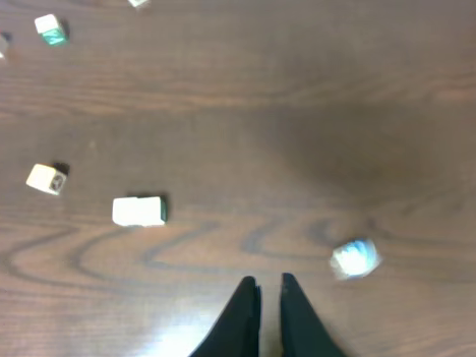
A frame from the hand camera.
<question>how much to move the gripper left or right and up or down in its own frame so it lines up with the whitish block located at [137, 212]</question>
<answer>16.4 cm to the left, 14.3 cm down</answer>
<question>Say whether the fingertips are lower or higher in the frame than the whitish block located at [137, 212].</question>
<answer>lower</answer>
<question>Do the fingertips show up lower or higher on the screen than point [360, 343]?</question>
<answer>higher</answer>
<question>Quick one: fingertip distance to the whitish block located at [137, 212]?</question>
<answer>37.2 cm</answer>
